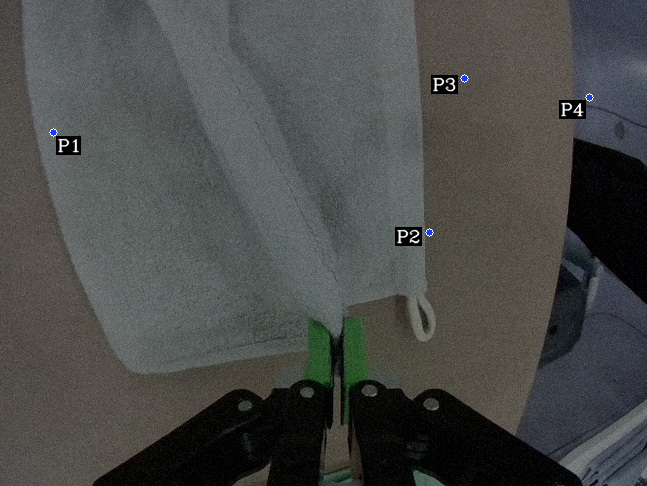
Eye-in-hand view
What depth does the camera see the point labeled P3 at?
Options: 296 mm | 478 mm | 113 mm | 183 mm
183 mm

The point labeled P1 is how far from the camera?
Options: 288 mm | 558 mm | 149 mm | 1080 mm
149 mm

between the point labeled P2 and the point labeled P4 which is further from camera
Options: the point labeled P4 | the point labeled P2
the point labeled P4

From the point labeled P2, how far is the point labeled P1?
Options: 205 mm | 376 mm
205 mm

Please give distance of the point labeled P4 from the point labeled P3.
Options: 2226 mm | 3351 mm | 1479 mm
1479 mm

